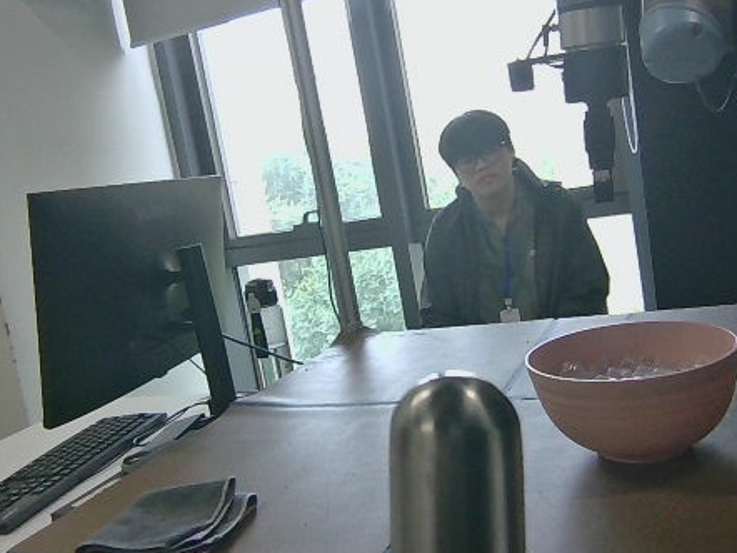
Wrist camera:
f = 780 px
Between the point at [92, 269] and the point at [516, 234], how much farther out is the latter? Around 0.99 m.
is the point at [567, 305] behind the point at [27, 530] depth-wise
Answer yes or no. Yes.
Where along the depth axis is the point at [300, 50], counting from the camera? Around 1.33 m.
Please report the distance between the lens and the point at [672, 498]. Around 0.64 m.
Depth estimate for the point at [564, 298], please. Around 2.02 m.
